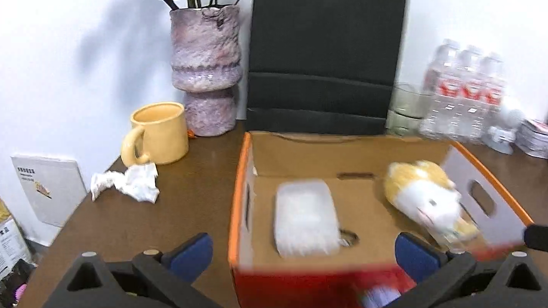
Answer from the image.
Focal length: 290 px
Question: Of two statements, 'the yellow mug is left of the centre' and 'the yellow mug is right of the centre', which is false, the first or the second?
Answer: the second

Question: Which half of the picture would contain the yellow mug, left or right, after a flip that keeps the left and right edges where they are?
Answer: left

